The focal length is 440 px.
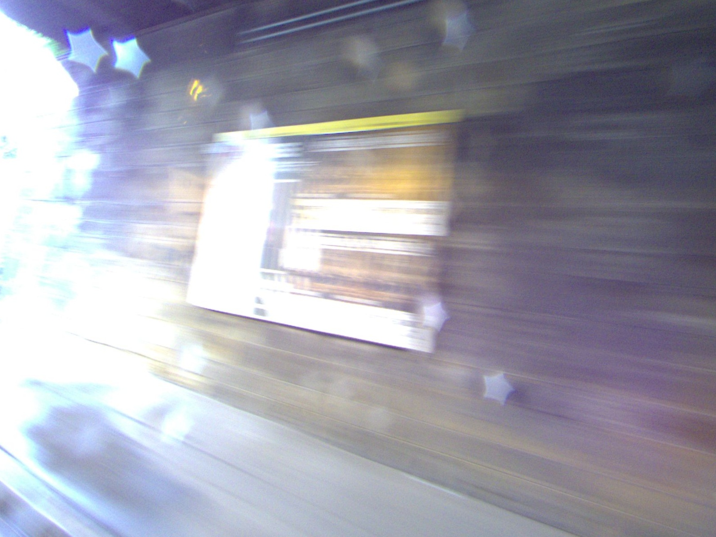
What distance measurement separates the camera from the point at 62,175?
6.23 metres

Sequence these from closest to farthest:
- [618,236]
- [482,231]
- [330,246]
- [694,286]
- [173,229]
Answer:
[694,286] → [618,236] → [482,231] → [330,246] → [173,229]

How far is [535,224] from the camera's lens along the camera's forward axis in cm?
304

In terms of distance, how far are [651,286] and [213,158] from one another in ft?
13.2

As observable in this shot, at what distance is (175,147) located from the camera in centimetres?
503

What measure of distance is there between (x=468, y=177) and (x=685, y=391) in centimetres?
182

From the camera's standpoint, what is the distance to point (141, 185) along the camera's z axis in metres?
5.28

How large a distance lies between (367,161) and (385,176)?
261mm

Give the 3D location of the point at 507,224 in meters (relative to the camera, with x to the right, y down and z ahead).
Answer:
(1.04, -0.29, 3.14)

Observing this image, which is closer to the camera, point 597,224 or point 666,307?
point 666,307

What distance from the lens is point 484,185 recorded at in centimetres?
323

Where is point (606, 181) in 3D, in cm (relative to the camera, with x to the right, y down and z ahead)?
(155, -52, 285)

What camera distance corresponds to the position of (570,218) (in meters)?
2.94

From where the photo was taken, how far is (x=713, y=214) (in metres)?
2.59

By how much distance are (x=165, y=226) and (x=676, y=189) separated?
4665 millimetres

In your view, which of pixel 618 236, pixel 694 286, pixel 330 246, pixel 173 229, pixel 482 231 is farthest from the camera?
pixel 173 229

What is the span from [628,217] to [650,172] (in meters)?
0.28

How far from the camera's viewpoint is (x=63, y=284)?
586cm

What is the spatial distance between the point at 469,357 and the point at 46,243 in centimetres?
626

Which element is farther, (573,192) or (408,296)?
(408,296)

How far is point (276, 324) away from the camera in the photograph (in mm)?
3920

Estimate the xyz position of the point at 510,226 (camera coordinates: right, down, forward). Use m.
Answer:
(1.06, -0.28, 3.12)

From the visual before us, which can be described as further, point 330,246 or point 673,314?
point 330,246
